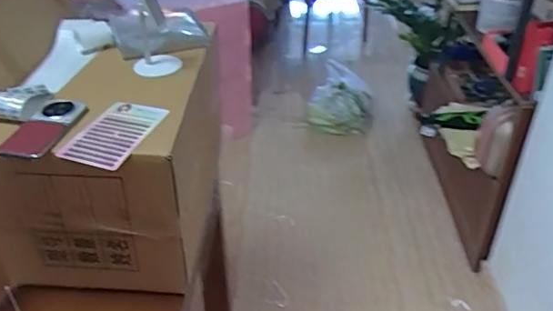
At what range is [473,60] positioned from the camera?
2.585 m

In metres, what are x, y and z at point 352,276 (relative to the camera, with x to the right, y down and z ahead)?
(0.299, 0.486, 2.083)

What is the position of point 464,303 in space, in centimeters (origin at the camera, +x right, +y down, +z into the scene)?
(66.8, 53.0, 191.2)

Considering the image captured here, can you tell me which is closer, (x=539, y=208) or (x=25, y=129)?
(x=25, y=129)

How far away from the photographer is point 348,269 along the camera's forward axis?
2.103 m

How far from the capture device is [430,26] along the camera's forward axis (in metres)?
2.764

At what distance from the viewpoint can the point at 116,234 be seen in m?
0.845

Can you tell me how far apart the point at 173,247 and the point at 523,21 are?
4.515 feet

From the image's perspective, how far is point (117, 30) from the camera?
3.592 ft

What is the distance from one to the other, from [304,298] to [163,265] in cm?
115.2

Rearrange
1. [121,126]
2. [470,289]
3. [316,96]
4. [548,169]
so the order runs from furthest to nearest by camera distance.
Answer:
1. [316,96]
2. [470,289]
3. [548,169]
4. [121,126]

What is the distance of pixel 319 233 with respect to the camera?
7.282 feet

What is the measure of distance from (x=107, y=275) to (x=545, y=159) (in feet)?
4.681

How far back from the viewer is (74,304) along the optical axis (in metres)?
0.921

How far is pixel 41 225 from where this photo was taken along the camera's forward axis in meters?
0.853

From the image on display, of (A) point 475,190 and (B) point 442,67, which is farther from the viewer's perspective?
(B) point 442,67

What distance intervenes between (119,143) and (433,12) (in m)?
2.297

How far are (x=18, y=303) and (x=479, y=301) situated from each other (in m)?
1.615

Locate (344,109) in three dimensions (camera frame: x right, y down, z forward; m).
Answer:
(0.363, -0.251, 2.820)

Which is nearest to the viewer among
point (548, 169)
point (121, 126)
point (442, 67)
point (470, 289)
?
point (121, 126)

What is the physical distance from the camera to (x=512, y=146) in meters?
1.751

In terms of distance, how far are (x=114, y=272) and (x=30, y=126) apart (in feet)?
0.992

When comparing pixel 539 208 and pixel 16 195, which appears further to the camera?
pixel 539 208
